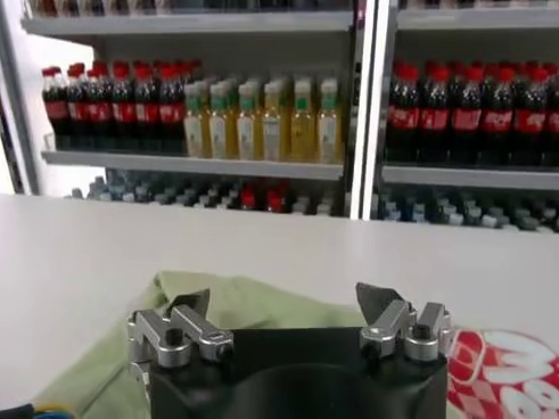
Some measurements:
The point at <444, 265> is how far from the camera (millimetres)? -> 364 millimetres
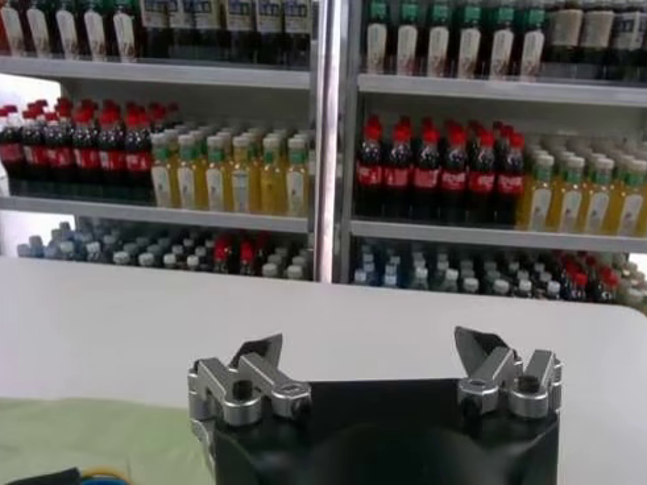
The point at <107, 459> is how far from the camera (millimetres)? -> 341 millimetres
